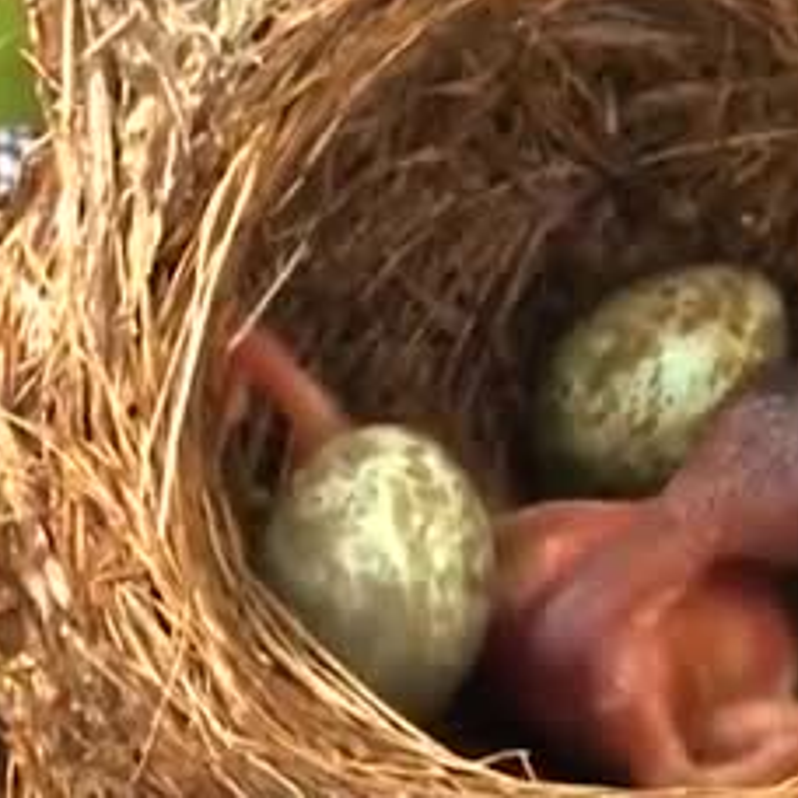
### what is distance of the speckled egg at (386, 561) to the camera
Answer in cm.
35.7 cm.

### For a two-finger grasp, how wide is the speckled egg at (386, 561), in cm?
1.3 cm.

